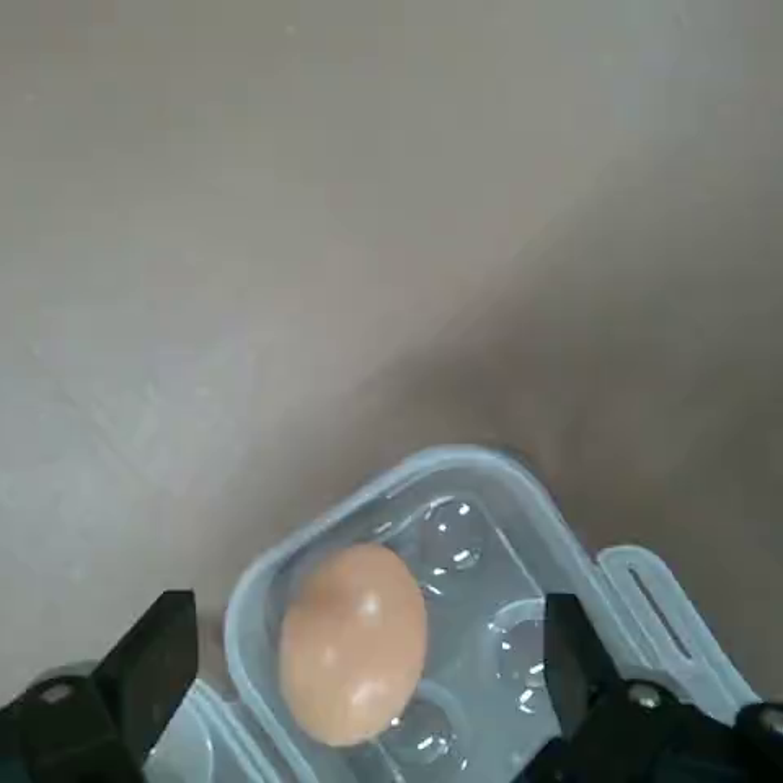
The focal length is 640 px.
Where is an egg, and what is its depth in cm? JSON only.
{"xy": [351, 645], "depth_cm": 17.6}
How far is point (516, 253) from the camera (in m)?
0.207
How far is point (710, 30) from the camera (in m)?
0.206
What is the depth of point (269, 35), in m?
0.205
